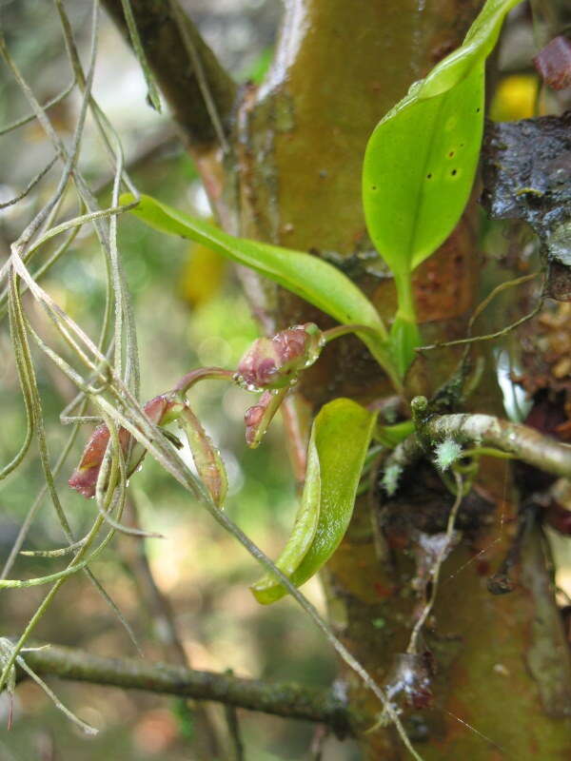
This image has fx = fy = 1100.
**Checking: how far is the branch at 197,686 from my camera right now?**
approx. 257 mm

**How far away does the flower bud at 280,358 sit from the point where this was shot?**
approx. 196 mm

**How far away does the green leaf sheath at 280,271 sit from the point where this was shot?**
approx. 222 mm

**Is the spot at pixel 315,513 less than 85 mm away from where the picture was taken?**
no

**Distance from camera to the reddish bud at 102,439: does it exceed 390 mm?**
no

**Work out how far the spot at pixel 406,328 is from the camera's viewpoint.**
approx. 230 mm

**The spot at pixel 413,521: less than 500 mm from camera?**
yes

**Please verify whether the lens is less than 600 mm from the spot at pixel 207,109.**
yes

